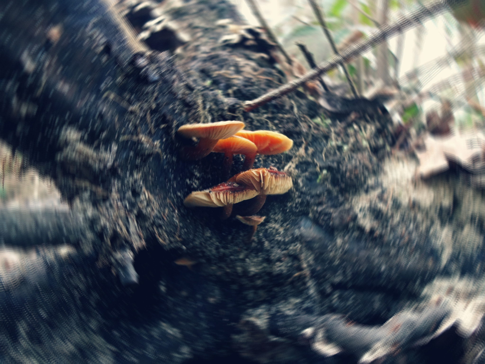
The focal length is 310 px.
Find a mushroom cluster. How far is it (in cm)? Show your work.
Position in the image: (231, 142)
Endpoints: (179, 134), (292, 145)
Span in the image = sqrt((292 - 179)^2 + (145 - 134)^2) = 114 px
True span: about 6.0 cm
Distance = focal length * true span / span in the image = 310 * 6.0 / 114 = 16.3 cm
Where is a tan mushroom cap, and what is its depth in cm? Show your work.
Position in the image: (220, 195)
Endpoints: (183, 201), (256, 190)
Span in the image = sqrt((256 - 183)^2 + (201 - 190)^2) = 74 px
True span: about 3.7 cm
Distance = focal length * true span / span in the image = 310 * 3.7 / 74 = 15.5 cm
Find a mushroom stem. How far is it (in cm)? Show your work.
Position in the image: (199, 149)
Endpoints: (181, 156), (217, 141)
Span in the image = sqrt((217 - 181)^2 + (156 - 141)^2) = 39 px
True span: about 2.0 cm
Distance = focal length * true span / span in the image = 310 * 2.0 / 39 = 15.9 cm
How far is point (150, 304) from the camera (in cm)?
13.6
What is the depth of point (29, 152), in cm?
12.5
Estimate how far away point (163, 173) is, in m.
0.160
